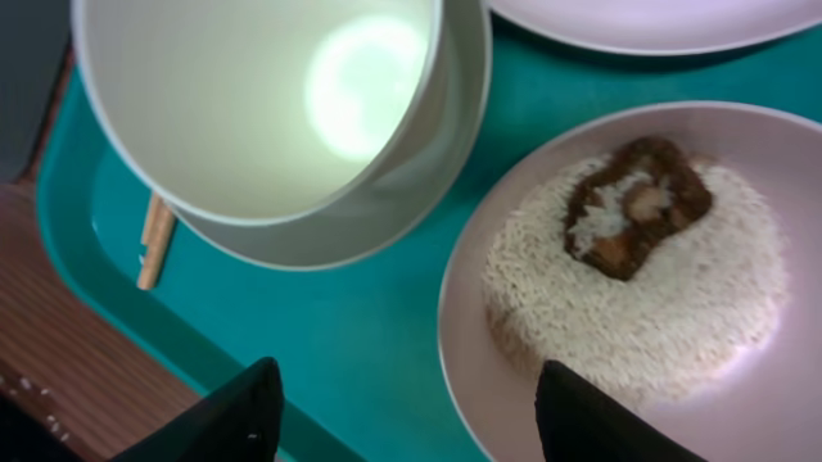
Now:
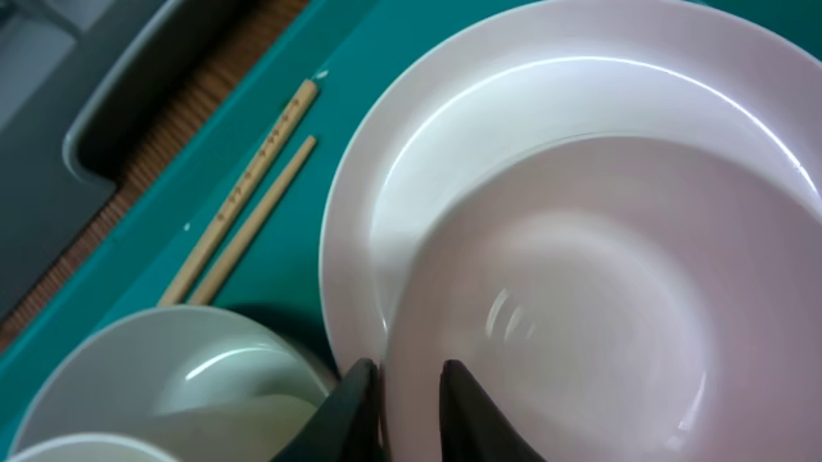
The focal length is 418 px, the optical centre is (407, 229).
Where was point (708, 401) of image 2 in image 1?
out of view
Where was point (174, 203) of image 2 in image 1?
out of view
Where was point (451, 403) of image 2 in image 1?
on the gripper
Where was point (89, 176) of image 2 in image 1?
out of view
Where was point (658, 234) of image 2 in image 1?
out of view
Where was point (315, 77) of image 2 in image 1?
out of view
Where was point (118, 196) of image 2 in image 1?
out of view
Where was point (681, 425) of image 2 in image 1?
out of view
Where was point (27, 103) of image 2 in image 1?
out of view
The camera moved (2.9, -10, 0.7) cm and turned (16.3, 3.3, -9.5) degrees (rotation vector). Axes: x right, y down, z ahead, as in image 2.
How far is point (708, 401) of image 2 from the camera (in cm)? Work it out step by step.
Same point in image 1: out of view, so can't triangulate
Depth ≈ 11.1 cm
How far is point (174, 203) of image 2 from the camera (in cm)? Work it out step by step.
Same point in image 1: out of view, so can't triangulate
Depth ≈ 19.0 cm
